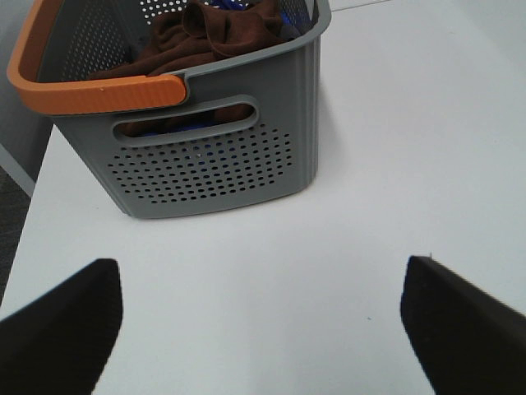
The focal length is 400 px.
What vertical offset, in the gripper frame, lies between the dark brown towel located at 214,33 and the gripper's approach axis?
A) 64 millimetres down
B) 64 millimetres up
B) 64 millimetres up
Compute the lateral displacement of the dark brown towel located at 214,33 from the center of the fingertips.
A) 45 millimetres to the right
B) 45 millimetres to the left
B) 45 millimetres to the left
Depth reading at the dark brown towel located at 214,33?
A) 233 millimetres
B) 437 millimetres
B) 437 millimetres
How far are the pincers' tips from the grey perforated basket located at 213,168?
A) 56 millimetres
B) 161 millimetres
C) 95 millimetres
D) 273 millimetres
D) 273 millimetres
